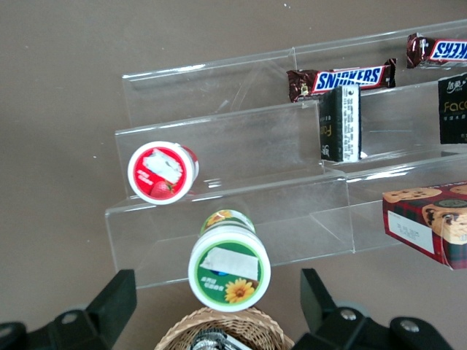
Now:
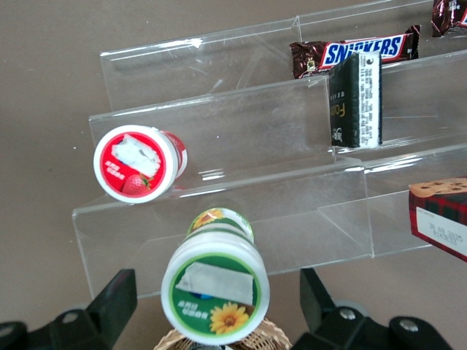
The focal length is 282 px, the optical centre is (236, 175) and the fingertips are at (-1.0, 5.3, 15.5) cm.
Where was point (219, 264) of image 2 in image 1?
[232, 248]
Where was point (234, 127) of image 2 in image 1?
[239, 143]
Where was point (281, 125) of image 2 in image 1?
[278, 141]
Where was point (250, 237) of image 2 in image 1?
[254, 232]
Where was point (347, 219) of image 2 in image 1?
[333, 220]
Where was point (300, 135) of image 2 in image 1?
[295, 150]
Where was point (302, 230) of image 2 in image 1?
[295, 229]
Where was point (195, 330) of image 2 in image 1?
[213, 300]
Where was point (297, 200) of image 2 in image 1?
[291, 204]
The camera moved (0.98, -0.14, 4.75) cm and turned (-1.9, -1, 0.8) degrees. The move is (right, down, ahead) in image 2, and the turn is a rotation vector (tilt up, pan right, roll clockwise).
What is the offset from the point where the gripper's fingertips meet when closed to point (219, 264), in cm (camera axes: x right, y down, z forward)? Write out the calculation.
Match in image 1: (232, 248)
Lens distortion: small
Without the rotation = (232, 248) rotated by (1.9, 1, -0.8) degrees = (238, 238)
Shift in y = 238 - 264 = -26 px
Pixels from centre = 238 - 175 = 63 px
Depth = (focal length × move down - pixels from centre × move ahead) / shift = (282 × (-0.14) - 63 × 4.75) / (-26) = (-39.48 - 299.25) / (-26) = -338.73 / (-26) = 13.0 cm
Right of the camera = (x - centre x) × depth / focal length = (219 - 236) × 13.0 / 282 = -0.8 cm
Down from the camera = (y - centre y) × depth / focal length = (264 - 175) × 13.0 / 282 = 4.1 cm
From the fingertips = (right, down, depth) - fingertips = (-0.8, 4.1, 13.0) - (-1.0, 5.3, 15.5) = (0.2, -1.2, -2.5) cm
If I closed now, would that point be between the fingertips? maybe
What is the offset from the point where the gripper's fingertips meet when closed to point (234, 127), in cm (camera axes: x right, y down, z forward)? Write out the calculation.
Match in image 1: (239, 143)
Lens distortion: small
Without the rotation = (239, 143) rotated by (1.9, 1, -0.8) degrees = (243, 133)
Shift in x = 243 - 234 = 9 px, too small to triangulate
Depth ≈ 27.6 cm
Right of the camera = (x - centre x) × depth / focal length = (234 - 236) × 27.6 / 282 = -0.2 cm
Down from the camera = (y - centre y) × depth / focal length = (127 - 175) × 27.6 / 282 = -4.7 cm
From the fingertips = (right, down, depth) - fingertips = (-0.2, -4.7, 27.6) - (-1.0, 5.3, 15.5) = (0.8, -10.0, 12.1) cm
If I closed now, would that point be between the fingertips? no
